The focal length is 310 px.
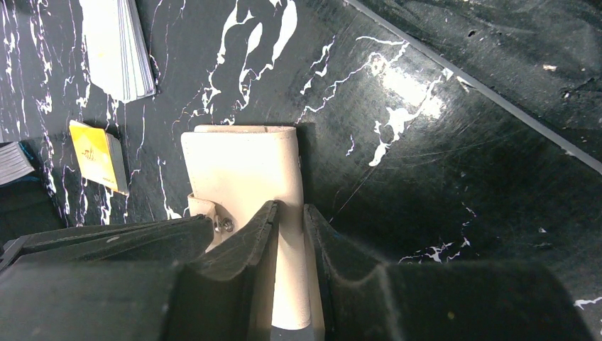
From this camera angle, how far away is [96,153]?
28.0cm

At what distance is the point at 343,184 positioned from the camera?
136 mm

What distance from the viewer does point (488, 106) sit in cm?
9.5

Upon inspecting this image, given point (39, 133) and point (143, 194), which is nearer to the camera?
point (143, 194)

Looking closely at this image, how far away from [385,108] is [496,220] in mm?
54

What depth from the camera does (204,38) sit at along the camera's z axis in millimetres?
167

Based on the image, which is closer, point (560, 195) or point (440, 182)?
point (560, 195)

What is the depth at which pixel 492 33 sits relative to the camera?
101 millimetres

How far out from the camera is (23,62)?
15.03 inches

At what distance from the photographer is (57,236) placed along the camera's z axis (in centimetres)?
14.3

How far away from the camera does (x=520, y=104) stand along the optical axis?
0.335 ft

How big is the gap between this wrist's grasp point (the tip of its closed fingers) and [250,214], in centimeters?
2.4

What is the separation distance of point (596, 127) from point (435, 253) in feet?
0.211

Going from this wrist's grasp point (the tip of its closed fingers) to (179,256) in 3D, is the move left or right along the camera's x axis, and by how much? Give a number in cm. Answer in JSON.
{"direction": "left", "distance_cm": 5.4}

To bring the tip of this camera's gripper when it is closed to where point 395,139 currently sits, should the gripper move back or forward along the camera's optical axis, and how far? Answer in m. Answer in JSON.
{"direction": "back", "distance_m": 0.033}

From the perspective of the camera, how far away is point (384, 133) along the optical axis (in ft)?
0.389

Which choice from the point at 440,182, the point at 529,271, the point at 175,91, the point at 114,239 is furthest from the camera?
the point at 175,91

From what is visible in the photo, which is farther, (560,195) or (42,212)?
(42,212)

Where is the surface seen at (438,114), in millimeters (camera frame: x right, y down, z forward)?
(49, -20, 105)

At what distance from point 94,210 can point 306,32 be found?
35.1cm

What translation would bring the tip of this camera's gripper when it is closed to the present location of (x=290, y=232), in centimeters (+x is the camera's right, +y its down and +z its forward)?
(0.0, 1.1, -0.1)

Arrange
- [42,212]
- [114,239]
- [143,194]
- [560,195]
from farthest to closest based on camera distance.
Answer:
[42,212] → [143,194] → [114,239] → [560,195]

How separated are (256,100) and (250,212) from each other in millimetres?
58

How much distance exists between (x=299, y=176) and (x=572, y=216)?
0.098 meters

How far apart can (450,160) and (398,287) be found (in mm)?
87

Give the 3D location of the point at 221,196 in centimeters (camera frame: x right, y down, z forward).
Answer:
(-4.0, 1.3, 16.9)

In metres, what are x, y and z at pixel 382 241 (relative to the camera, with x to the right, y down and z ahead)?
(0.038, 0.029, 0.132)
